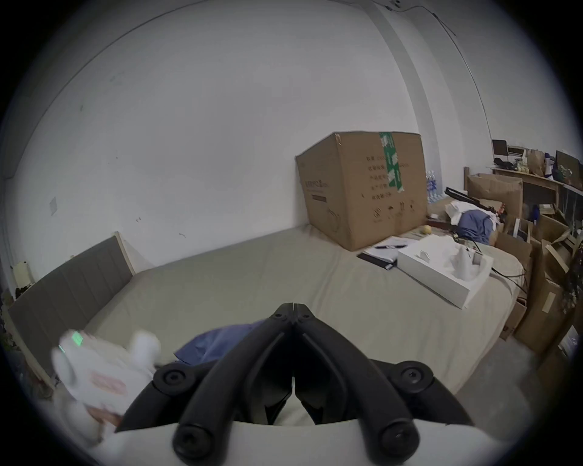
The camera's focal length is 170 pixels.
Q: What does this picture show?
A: A wide-angle view past a black gripper of a bed with a pale cover in a cluttered room, with a large cardboard box and an open white box on it.
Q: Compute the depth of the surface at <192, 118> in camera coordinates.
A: About 89.1 cm
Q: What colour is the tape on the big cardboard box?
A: Green
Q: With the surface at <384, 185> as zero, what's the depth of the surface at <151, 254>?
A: About 39.8 cm
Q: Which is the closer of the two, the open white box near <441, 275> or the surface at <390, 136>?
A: The open white box near <441, 275>
